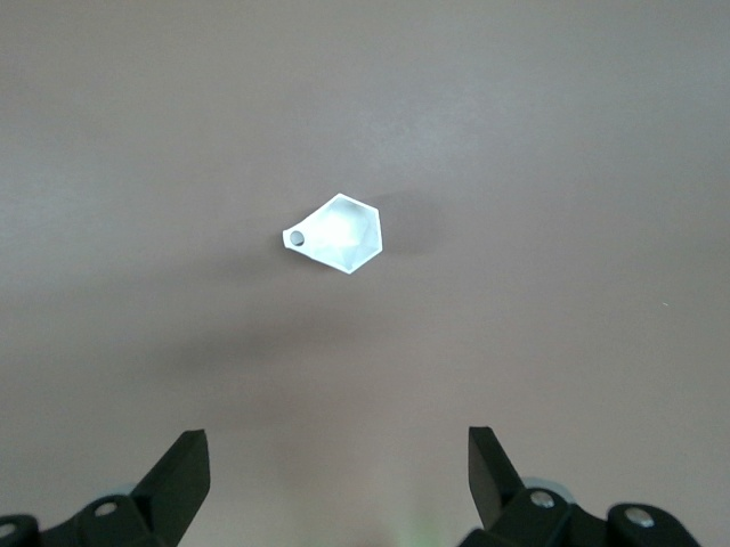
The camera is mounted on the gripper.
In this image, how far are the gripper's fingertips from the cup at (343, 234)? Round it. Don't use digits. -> Thirty-nine centimetres
